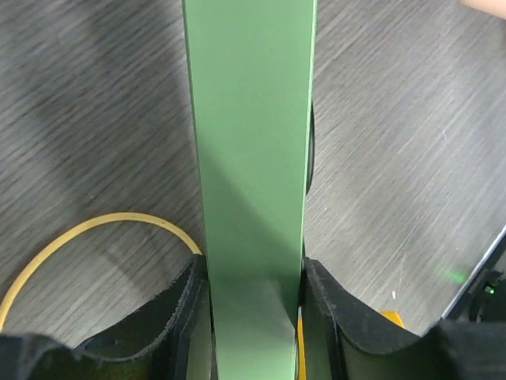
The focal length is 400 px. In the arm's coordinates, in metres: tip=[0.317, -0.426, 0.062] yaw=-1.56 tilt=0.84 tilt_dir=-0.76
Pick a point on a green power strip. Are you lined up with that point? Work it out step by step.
Green power strip: pixel (250, 119)
Where the gripper would land if lowered vertically: (200, 230)
Error right in the picture ≈ -0.026 m (measured in the arm's xy plane; from this camera angle, the point appears right of the landing spot)
Error up in the picture ≈ 0.055 m
Picture right, in the arm's axes = (cos(yaw), sin(yaw)) = (cos(-1.56), sin(-1.56)) = (0.011, -1.000)
Picture up, in the arm's axes = (-sin(yaw), cos(yaw)) = (1.000, 0.011)
Move = error right × picture right + error up × picture up = -0.026 × (0.011, -1.000) + 0.055 × (1.000, 0.011) = (0.055, 0.027) m
New position = tip + move = (0.317, -0.426) + (0.055, 0.027) = (0.372, -0.399) m
Distance to move = √(0.055² + 0.027²) = 0.061 m
Lined up (within 0.02 m)? 0.061 ≥ 0.02, so no
